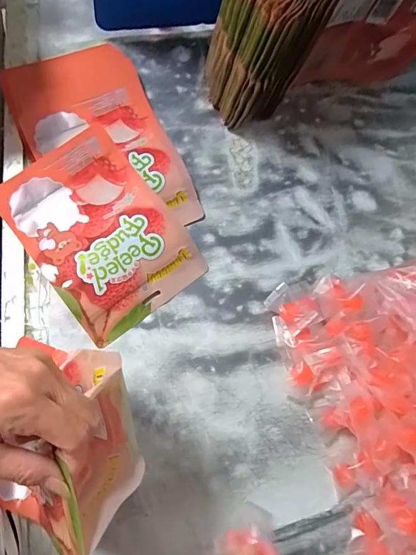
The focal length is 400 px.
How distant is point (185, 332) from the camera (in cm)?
42.8

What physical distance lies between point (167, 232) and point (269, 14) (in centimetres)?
22.1

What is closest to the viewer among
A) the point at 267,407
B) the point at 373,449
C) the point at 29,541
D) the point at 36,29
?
the point at 29,541

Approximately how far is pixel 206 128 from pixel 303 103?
0.139 meters

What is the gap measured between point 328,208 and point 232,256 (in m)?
0.140

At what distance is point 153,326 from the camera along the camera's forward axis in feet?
1.389

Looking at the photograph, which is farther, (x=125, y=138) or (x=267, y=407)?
(x=125, y=138)

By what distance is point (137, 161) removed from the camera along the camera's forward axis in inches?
18.68

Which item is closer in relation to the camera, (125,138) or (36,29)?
(125,138)

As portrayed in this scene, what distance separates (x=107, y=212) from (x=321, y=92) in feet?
1.145

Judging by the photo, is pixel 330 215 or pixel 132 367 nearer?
pixel 132 367

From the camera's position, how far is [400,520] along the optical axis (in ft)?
1.211

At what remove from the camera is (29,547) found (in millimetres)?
318

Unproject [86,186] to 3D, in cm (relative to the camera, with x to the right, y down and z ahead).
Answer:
(-14.6, -10.3, 45.0)

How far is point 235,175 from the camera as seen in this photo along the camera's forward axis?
1.699 ft

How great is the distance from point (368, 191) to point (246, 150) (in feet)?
0.517

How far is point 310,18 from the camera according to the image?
0.424m

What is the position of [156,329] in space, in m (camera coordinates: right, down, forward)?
(-0.061, 0.059, 0.422)

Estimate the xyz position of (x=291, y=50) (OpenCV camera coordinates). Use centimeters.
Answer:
(7.7, -22.9, 45.4)

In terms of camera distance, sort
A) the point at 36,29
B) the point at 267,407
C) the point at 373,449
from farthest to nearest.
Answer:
the point at 36,29 → the point at 267,407 → the point at 373,449

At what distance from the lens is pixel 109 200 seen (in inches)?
17.67

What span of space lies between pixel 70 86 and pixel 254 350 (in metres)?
0.405

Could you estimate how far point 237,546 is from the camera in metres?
0.276
